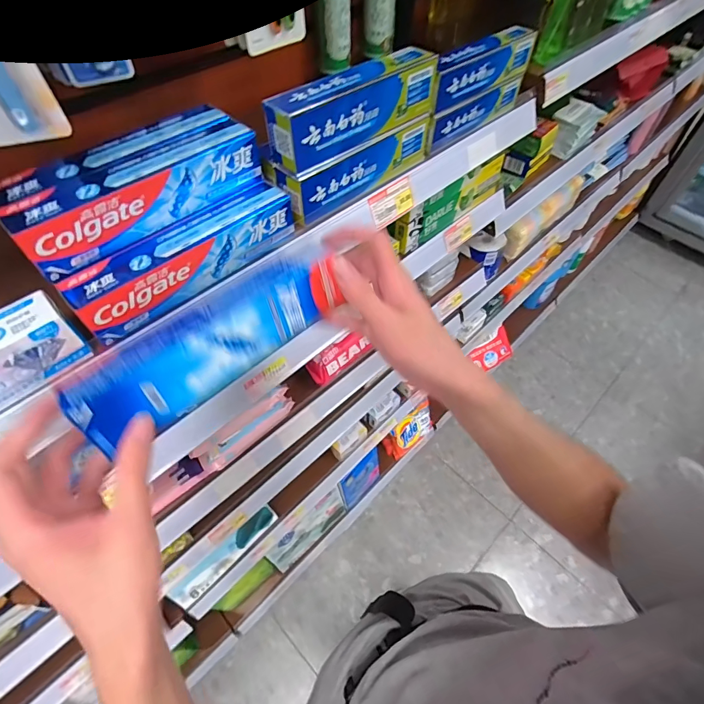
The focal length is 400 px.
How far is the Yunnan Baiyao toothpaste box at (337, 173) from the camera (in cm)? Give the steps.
Edges: (264, 172), (428, 140)
Physical size ~ 18.4 cm
Size in pixels = sqrt((428 - 264)**2 + (172 - 140)**2) = 167 px
Distance = focal length * physical size / size in pixels = 400 * 18.4 / 167 = 44.1 cm
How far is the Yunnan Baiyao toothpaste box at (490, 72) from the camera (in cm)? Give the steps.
Edges: (437, 86), (535, 41)
Physical size ~ 13.0 cm
Size in pixels = sqrt((535 - 437)**2 + (86 - 41)**2) = 108 px
Distance = focal length * physical size / size in pixels = 400 * 13.0 / 108 = 48.1 cm
